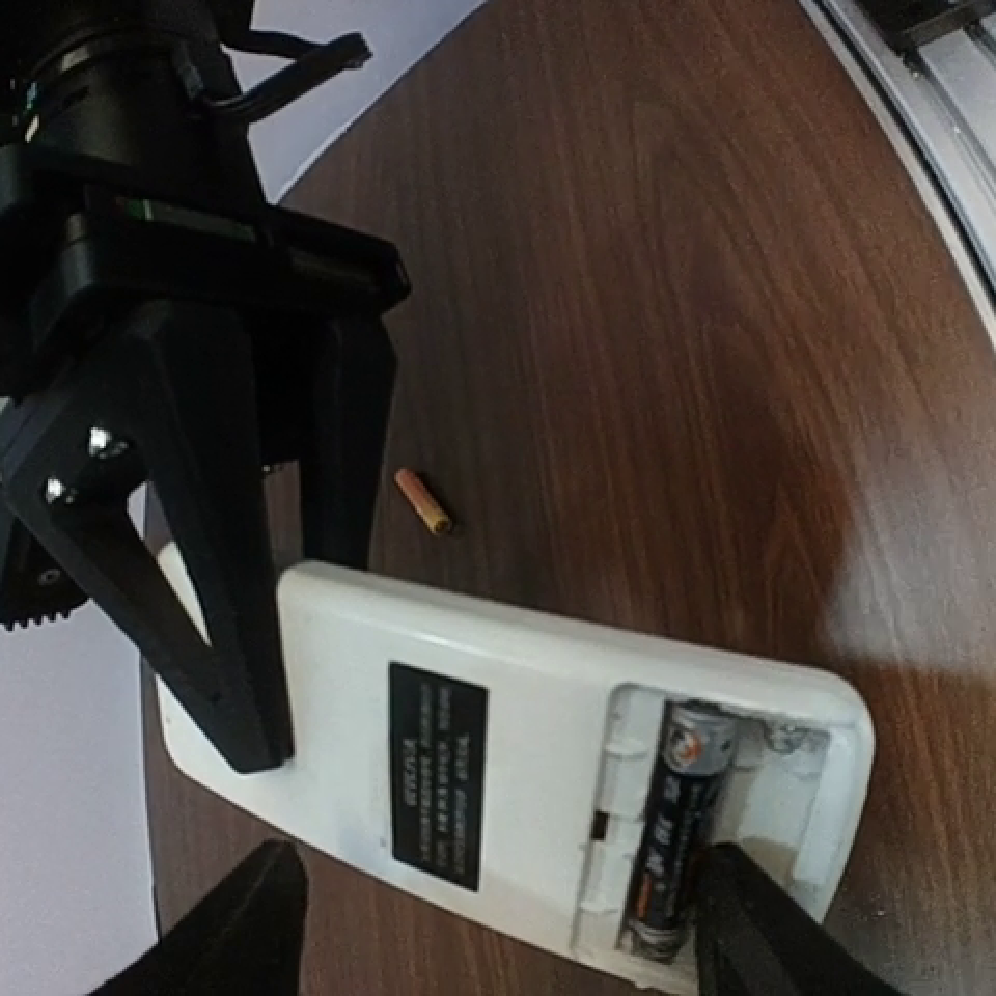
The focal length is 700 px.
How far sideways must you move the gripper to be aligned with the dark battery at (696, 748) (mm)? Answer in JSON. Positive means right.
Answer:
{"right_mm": 25}
